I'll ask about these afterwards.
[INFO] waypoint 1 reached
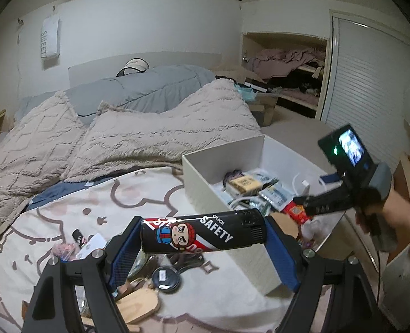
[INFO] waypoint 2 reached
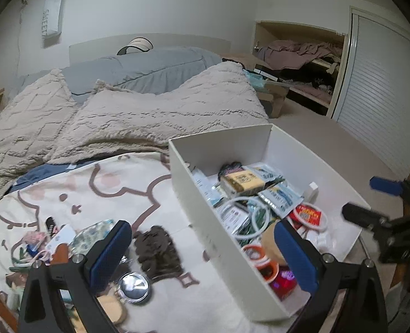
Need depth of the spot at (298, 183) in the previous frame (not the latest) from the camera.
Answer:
About 40.7 cm
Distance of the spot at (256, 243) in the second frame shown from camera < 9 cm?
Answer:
No
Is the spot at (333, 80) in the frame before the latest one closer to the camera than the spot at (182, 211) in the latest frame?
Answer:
No
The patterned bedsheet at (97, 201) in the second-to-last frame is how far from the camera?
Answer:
About 36.5 cm
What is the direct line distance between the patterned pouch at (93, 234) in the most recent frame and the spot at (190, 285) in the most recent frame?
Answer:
About 16.8 cm
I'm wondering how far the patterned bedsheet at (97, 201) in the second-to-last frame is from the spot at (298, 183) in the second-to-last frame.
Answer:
About 52.3 cm
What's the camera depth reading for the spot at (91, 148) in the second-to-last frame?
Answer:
About 47.3 cm
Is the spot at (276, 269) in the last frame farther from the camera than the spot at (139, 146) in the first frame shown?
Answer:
No
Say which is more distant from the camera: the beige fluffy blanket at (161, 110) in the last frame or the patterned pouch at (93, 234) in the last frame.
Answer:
The beige fluffy blanket
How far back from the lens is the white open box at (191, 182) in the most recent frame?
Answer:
About 22.5 cm
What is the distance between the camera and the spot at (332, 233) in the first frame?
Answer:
About 30.9 cm
